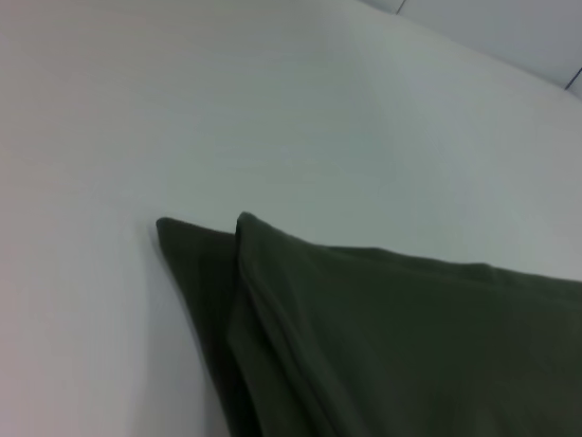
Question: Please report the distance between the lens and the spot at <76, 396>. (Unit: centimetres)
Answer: 21.8 centimetres

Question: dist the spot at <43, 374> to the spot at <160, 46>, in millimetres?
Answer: 297 millimetres

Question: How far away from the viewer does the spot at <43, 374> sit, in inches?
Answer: 8.6 inches

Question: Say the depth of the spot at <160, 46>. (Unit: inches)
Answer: 18.0 inches

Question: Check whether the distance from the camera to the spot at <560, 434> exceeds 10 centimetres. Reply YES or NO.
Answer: YES

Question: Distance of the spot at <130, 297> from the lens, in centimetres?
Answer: 26.3 centimetres

